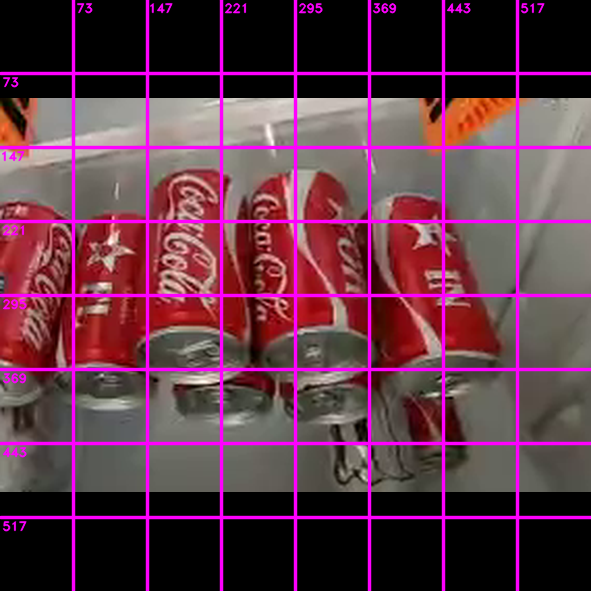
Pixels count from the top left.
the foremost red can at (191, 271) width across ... 2 inches
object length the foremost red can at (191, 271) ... 4 inches
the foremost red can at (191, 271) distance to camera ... 9 inches
